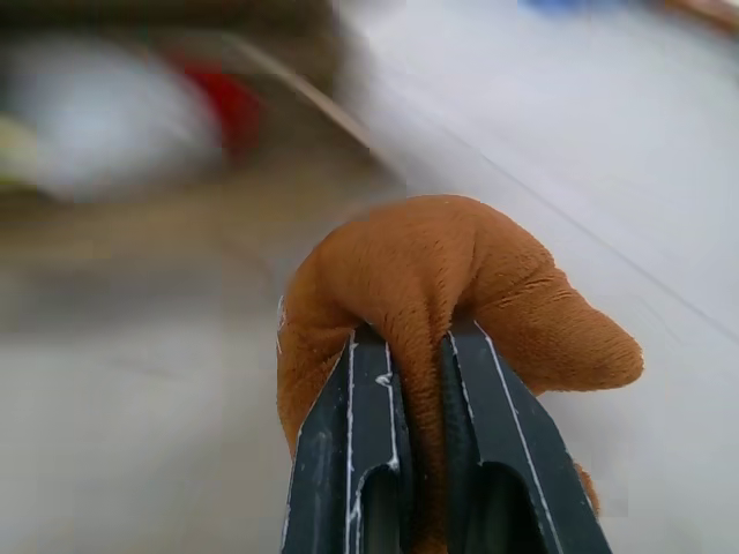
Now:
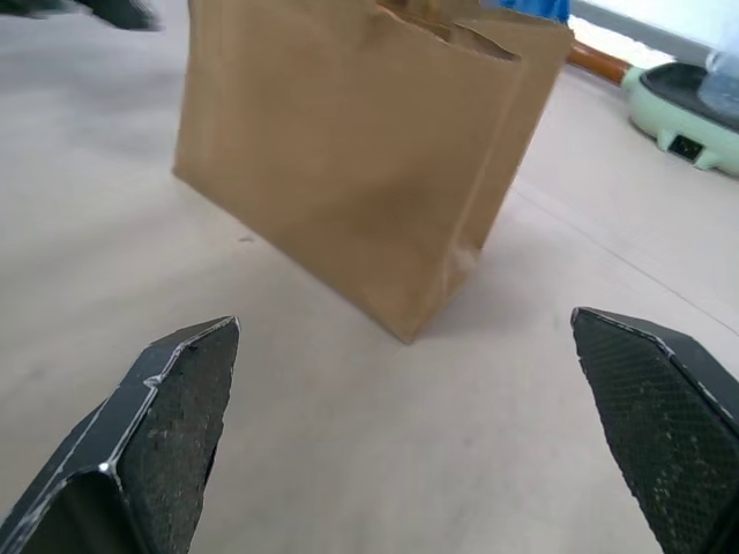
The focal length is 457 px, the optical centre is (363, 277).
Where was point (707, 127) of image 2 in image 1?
out of view
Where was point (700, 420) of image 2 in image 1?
on the gripper
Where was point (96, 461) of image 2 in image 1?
on the gripper
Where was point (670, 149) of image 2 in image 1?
out of view
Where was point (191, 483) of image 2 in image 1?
on the gripper
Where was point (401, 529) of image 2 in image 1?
out of view
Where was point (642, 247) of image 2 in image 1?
out of view
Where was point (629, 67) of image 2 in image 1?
out of view
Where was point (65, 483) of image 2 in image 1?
on the gripper
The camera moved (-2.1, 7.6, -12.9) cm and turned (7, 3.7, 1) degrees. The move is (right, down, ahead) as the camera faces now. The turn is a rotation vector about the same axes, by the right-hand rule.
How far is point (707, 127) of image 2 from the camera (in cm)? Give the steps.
Match in image 1: out of view, so can't triangulate
Depth ~ 42.7 cm
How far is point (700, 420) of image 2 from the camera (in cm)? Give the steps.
Match in image 1: it moves with the camera, so can't triangulate
Depth ~ 6.3 cm
